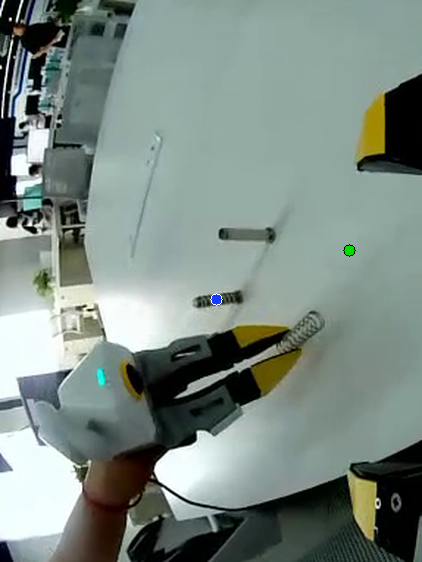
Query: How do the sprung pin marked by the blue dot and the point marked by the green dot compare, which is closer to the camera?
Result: point marked by the green dot
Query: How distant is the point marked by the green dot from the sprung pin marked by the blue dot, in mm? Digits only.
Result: 159
